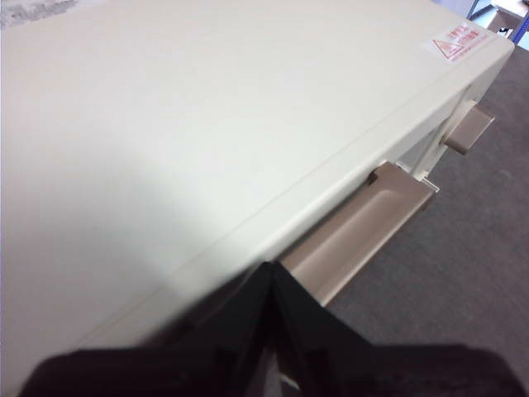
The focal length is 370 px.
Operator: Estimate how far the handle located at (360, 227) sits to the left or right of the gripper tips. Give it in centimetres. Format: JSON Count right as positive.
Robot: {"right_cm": 3.7}
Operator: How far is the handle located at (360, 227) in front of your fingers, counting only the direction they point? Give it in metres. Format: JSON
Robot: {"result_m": 0.039}
